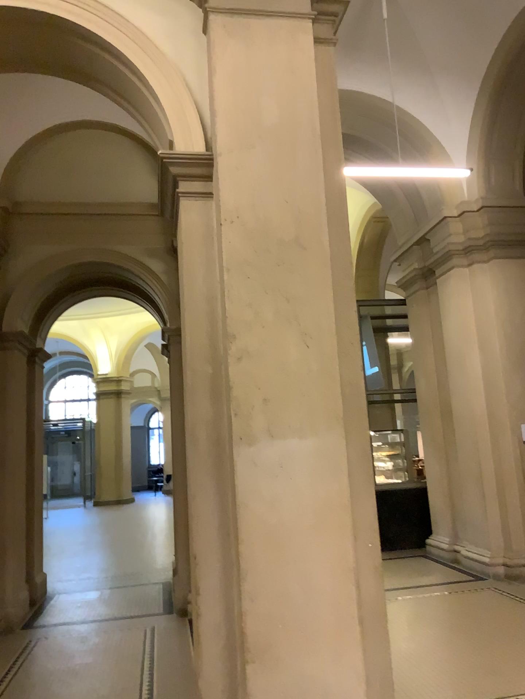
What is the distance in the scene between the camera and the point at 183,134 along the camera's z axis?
3.03 m

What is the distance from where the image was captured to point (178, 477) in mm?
2873

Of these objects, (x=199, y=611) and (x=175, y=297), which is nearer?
(x=199, y=611)

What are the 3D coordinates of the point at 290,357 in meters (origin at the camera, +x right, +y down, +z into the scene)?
(0.13, 0.07, 2.74)

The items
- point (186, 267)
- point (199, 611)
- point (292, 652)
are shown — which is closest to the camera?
point (292, 652)

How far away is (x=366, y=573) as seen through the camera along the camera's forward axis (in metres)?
2.80

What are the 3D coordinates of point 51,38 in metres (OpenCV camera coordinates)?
(-1.15, -1.67, 3.20)

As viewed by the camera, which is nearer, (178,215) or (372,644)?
(372,644)

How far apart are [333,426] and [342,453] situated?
135 mm

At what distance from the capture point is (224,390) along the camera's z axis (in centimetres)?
267

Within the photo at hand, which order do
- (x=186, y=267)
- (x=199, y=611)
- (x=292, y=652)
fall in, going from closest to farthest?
1. (x=292, y=652)
2. (x=199, y=611)
3. (x=186, y=267)

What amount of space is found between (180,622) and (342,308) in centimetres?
203

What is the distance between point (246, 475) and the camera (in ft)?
8.59

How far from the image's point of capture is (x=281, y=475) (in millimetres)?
2629

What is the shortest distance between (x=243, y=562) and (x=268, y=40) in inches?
102

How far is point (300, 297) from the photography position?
9.20 ft

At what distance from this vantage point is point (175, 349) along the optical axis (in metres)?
2.94

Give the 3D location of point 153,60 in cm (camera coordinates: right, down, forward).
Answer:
(-57, -148, 305)

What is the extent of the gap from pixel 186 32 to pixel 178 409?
78.8 inches

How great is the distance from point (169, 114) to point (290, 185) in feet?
2.46

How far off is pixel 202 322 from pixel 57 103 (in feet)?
5.77

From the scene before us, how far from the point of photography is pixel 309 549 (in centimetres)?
258

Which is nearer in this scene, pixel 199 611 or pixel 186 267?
pixel 199 611
